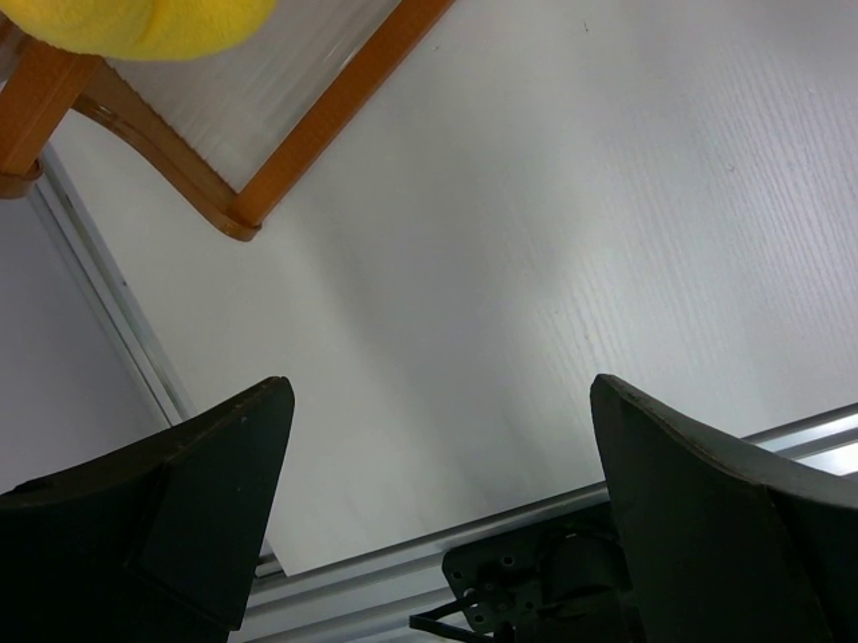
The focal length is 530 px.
Q1. Along the line the hand is pointing, how far ahead of the fingertips does the fuzzy yellow doll near [132, 30] lie? No need to be exact.
A1. approximately 57 millimeters

Q2. L/R offset to the fuzzy yellow doll near [132, 30] from the tips? No need to be exact.
A2. 77 millimeters left

